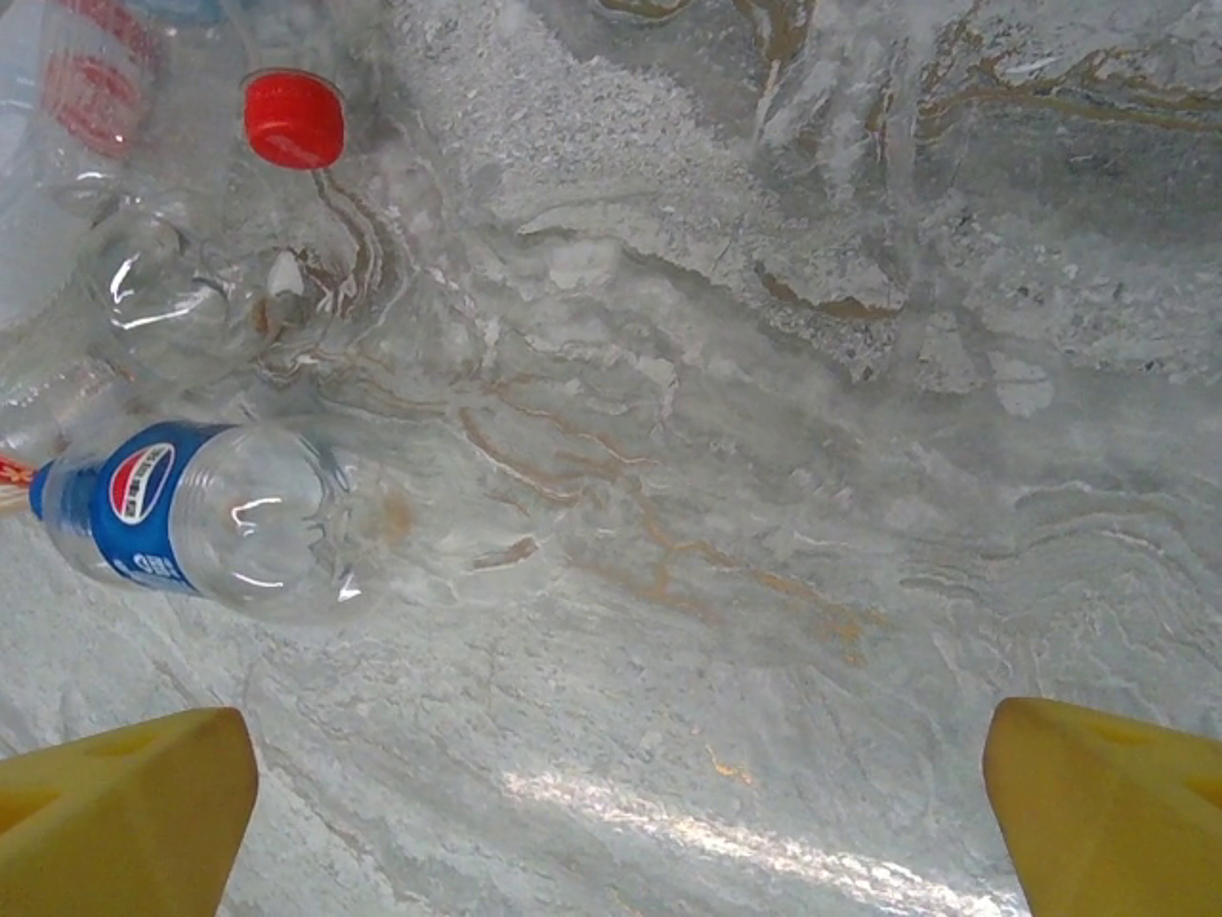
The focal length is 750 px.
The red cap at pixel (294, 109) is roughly 0.029 metres across.
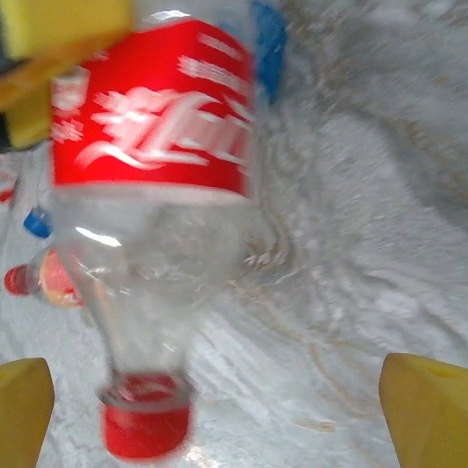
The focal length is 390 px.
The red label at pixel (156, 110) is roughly 0.060 metres across.
